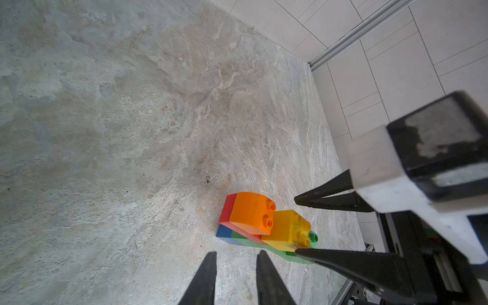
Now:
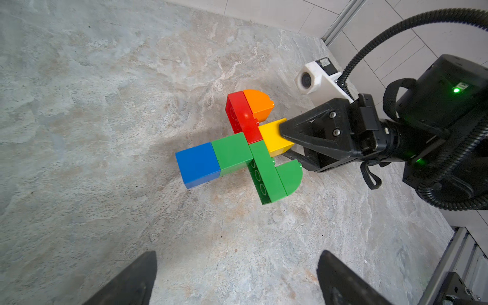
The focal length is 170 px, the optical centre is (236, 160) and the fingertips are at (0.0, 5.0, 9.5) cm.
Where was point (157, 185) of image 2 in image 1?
[147, 192]
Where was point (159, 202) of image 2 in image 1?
[147, 210]
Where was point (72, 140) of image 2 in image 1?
[59, 132]
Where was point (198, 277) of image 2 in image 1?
[177, 282]
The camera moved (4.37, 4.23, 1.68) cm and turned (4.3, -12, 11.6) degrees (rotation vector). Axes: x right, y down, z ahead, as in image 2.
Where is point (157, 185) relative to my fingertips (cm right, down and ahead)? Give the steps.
Same point in image 1: (147, 192)
Lens distortion: small
Without the rotation = (147, 192) rotated by (-4.3, 12, -11.6) degrees = (196, 215)
Shift in x = 196 − 157 = 39 px
Pixels from centre = 196 − 236 = -40 px
Depth = (focal length × move right − pixels from centre × move ahead) ÷ shift = (170 × 4.37 − (-40) × 1.68) ÷ 39 = (742.9 − (-67.2)) ÷ 39 = 810.1 ÷ 39 = 20.8 cm
Right of the camera ≈ -9.7 cm
Down from the camera ≈ 2.9 cm
Offset = (right, down, depth) − fingertips = (-9.7, 2.9, 20.8) − (0.0, 5.0, 9.5) = (-9.7, -2.1, 11.3) cm
Between the fingers? no
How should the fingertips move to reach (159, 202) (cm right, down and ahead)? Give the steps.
Same point in image 1: (147, 210)
Lens distortion: small
Without the rotation = (147, 210) rotated by (-4.3, 12, -11.6) degrees = (199, 233)
Shift in x = 199 − 159 = 40 px
Pixels from centre = 199 − 236 = -37 px
Depth = (focal length × move right − pixels from centre × move ahead) ÷ shift = (170 × 4.37 − (-37) × 1.68) ÷ 40 = (742.9 − (-62.16)) ÷ 40 = 805.06 ÷ 40 = 20.1 cm
Right of the camera ≈ -9.1 cm
Down from the camera ≈ 4.7 cm
Offset = (right, down, depth) − fingertips = (-9.1, 4.7, 20.1) − (0.0, 5.0, 9.5) = (-9.1, -0.3, 10.6) cm
Between the fingers? no
